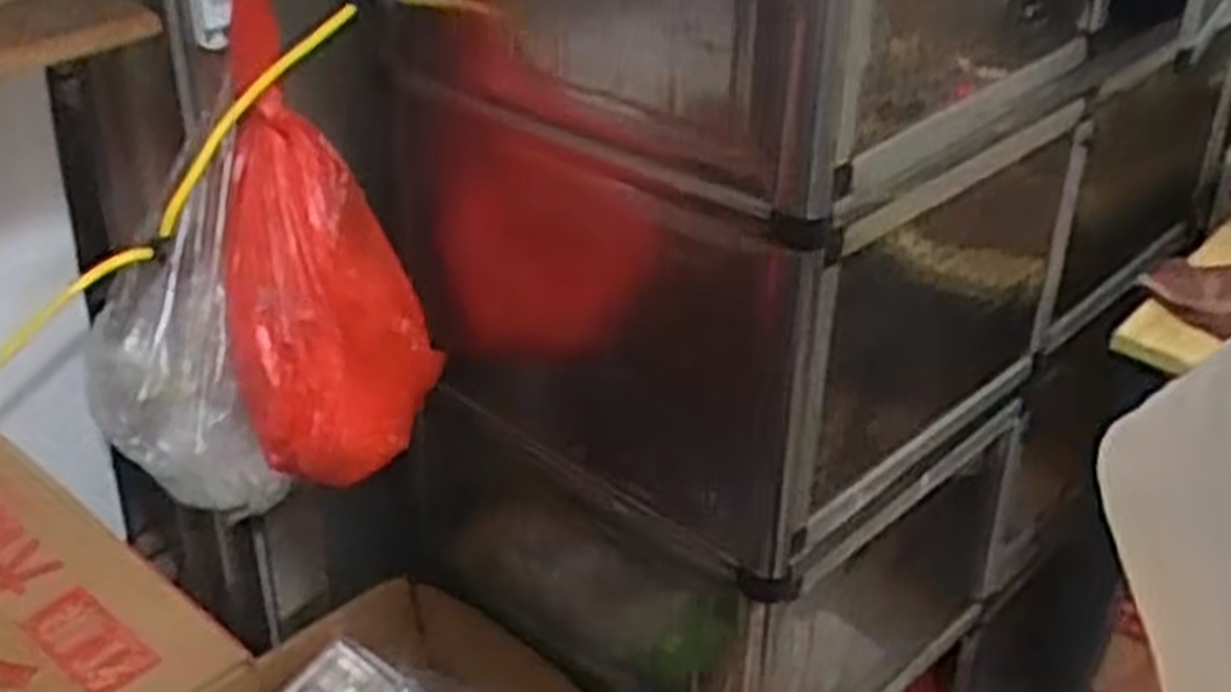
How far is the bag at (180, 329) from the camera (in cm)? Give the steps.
Opposite edges: (221, 150), (283, 499)
Actual size ≈ 26.1 cm
Size in the image = √((283 - 221)² + (499 - 150)²) = 354 px
Focal length ≈ 1290 px
Distance from the camera = focal length · actual size / size in the image = 1290 · 26.1 / 354 = 95.1 cm
